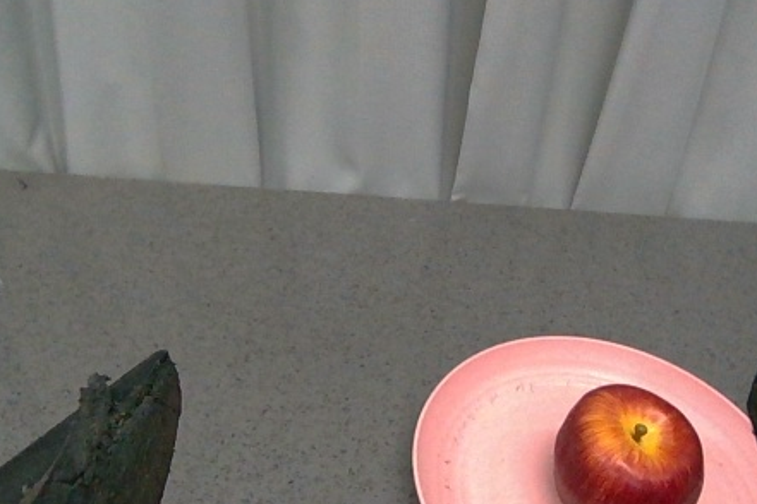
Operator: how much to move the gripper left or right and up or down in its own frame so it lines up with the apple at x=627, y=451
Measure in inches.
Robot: 4.4 in right, 8.0 in down
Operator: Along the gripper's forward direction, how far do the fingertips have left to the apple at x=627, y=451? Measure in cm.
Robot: 18.0 cm
